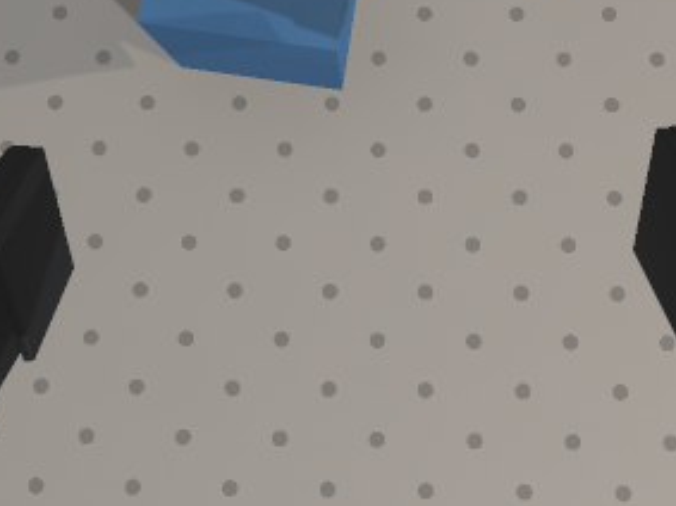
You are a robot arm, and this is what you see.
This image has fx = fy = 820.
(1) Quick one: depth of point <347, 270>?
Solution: Around 0.223 m.
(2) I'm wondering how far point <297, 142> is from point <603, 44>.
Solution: Around 0.089 m.
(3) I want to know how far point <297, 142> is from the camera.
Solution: Around 0.224 m.
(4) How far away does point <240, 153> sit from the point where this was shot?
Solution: Around 0.224 m.
